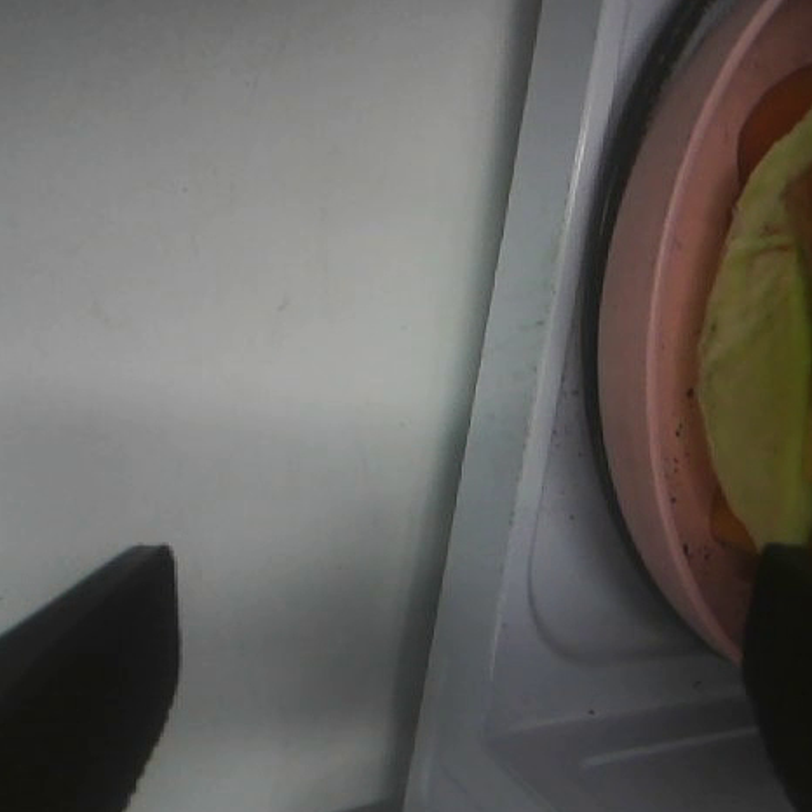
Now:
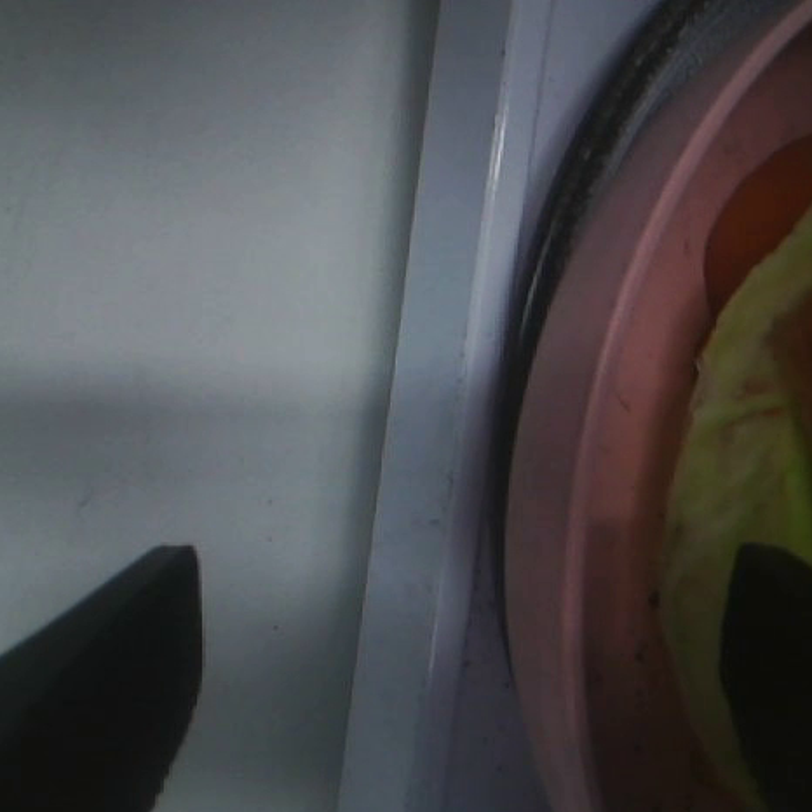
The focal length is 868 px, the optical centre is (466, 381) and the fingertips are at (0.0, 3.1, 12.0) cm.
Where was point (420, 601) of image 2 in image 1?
[525, 379]
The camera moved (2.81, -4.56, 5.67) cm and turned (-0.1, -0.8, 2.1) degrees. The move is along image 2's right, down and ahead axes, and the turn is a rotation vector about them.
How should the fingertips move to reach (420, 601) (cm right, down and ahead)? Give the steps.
Match in image 1: (525, 379)
Lens distortion: small
With the camera's turn undone = (525, 379) rotated by (0.1, 0.8, -2.1) degrees = (537, 375)
Disparity in y = 375 − 601 = -226 px
Pixels from centre = 375 − 381 = -6 px
Depth = (focal length × move down − pixels from centre × move ahead) ÷ disparity = (868 × (-4.56) − (-6) × 5.67) ÷ (-226) = (-3958.08 − (-34.02)) ÷ (-226) = -3924.06 ÷ (-226) = 17.4 cm
Right of the camera = (x − centre x) × depth ÷ focal length = (420 − 466) × 17.4 ÷ 868 = -0.9 cm
Down from the camera = (y − centre y) × depth ÷ focal length = (601 − 381) × 17.4 ÷ 868 = 4.4 cm
From the fingertips = (right, down, depth) − fingertips = (-0.9, 4.4, 17.4) − (0.0, 3.1, 12.0) = (-0.9, 1.3, 5.4) cm
Would the fingertips close on that exact spot? no
